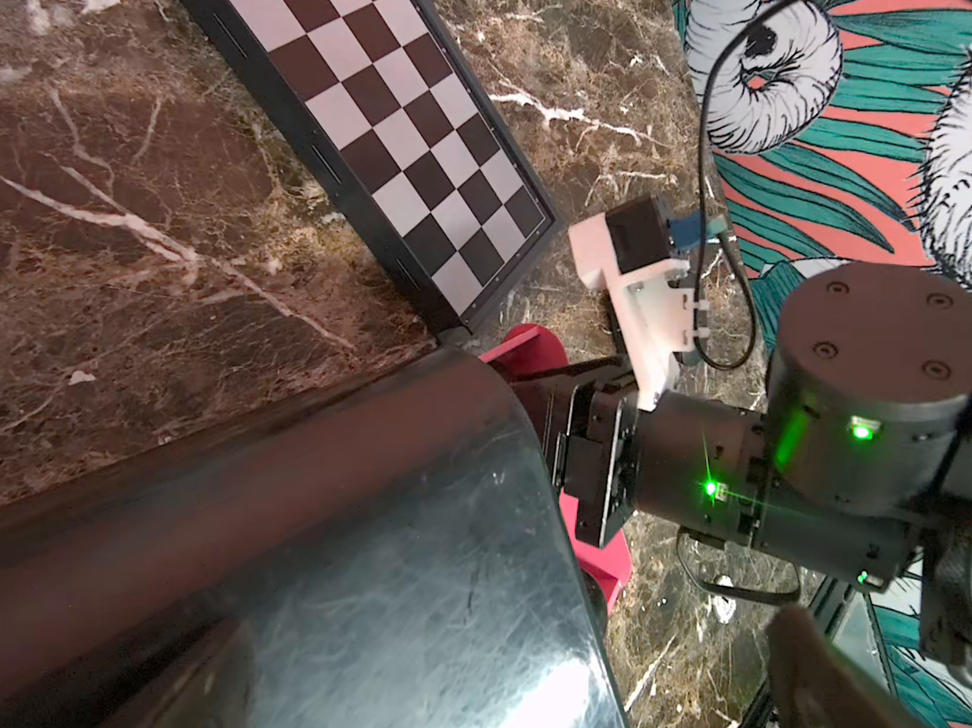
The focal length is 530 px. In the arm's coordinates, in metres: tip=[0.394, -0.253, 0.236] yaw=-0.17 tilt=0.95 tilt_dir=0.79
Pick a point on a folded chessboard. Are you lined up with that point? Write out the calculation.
Folded chessboard: at (372, 96)
Where the gripper would land if it went straight down: (415, 613)
Offset right in the image ≈ 0.038 m (as if seen from straight overhead; perspective puts the point's pixel left of the landing spot)
Offset up in the image ≈ 0.234 m
Image right, in the arm's axes = (cos(yaw), sin(yaw)) = (cos(-0.17), sin(-0.17)) = (0.986, -0.169)
Image up, in the arm's axes = (-sin(yaw), cos(yaw)) = (0.169, 0.986)
Move = offset right × image right + offset up × image up = 0.038 × (0.986, -0.169) + 0.234 × (0.169, 0.986) = (0.077, 0.224) m
Goal = tip + move = (0.394, -0.253) + (0.077, 0.224) = (0.471, -0.029) m
Distance to move = √(0.077² + 0.224²) = 0.237 m
Lined up (within 0.02 m)? 0.237 ≥ 0.02, so no
